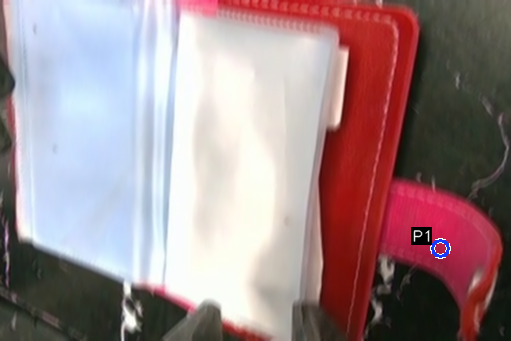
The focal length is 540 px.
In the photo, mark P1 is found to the right of the gripper.
